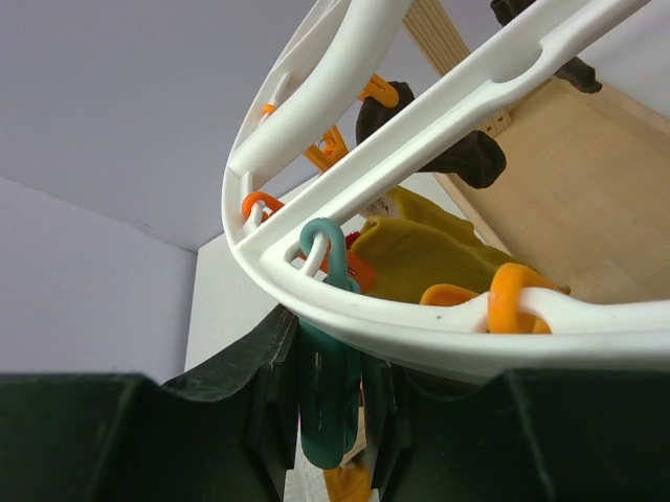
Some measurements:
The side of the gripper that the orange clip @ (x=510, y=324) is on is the right.
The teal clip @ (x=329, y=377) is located 3.9 cm from the end effector's fingertips.
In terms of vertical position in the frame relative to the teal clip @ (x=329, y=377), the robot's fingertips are further up.
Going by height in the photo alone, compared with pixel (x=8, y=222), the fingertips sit lower.
